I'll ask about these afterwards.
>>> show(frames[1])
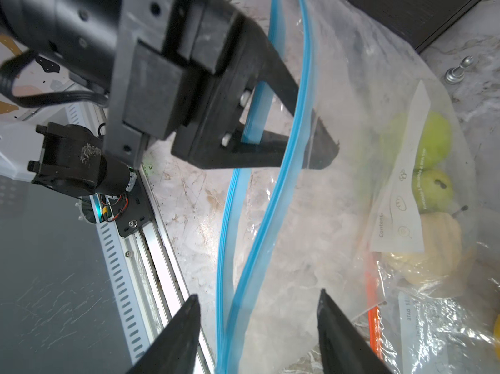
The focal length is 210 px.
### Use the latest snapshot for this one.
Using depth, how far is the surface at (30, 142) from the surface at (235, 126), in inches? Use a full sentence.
The 3D distance between the surface at (30, 142) and the surface at (235, 126) comes to 12.1 inches.

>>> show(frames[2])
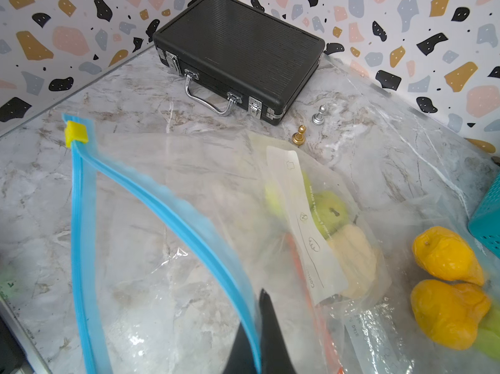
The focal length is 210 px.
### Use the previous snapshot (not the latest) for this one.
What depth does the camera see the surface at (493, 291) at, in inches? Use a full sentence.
The camera is separated from the surface at (493, 291) by 10.1 inches.

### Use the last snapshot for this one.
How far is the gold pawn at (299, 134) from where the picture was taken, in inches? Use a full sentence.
The distance between the lens and the gold pawn at (299, 134) is 15.7 inches.

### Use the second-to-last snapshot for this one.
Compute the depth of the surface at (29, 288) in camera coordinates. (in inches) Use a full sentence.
By my estimate, the surface at (29, 288) is 16.9 inches from the camera.

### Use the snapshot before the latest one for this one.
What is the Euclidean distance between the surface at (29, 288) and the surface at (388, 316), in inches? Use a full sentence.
The vector from the surface at (29, 288) to the surface at (388, 316) has a length of 25.0 inches.

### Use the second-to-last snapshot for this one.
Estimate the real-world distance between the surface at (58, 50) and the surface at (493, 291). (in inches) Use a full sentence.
The segment joining the surface at (58, 50) and the surface at (493, 291) has a length of 18.4 inches.

